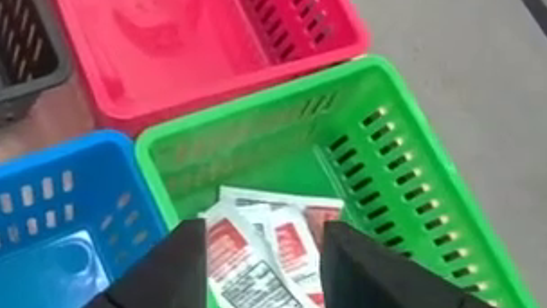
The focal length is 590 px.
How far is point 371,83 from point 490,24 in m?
1.510

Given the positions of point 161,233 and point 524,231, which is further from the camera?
point 524,231

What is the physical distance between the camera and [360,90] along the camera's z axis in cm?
24.7

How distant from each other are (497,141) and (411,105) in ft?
4.351

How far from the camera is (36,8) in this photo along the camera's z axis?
0.196 meters

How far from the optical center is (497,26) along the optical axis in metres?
1.631

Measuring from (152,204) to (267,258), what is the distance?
67 mm

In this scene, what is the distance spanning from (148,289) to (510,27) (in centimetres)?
173.5

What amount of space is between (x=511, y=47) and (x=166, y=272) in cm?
168.9

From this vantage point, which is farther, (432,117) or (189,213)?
(432,117)

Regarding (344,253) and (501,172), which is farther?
(501,172)

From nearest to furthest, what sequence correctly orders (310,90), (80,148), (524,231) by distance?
(80,148) < (310,90) < (524,231)

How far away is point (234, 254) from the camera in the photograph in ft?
0.762

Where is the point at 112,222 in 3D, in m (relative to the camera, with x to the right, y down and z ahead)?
(-0.060, 0.025, 0.211)

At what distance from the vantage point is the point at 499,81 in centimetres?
155.2

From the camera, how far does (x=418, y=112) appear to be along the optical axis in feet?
0.774

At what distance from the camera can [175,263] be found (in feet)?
0.275

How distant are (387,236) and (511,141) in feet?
4.381

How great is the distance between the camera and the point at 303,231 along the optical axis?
25.1 cm

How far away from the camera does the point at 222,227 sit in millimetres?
238

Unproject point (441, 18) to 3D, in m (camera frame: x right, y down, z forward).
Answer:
(0.431, -0.351, 1.568)

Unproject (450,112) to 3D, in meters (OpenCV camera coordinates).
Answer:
(0.420, -0.100, 1.459)

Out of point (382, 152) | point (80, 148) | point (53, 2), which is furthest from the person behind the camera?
point (382, 152)
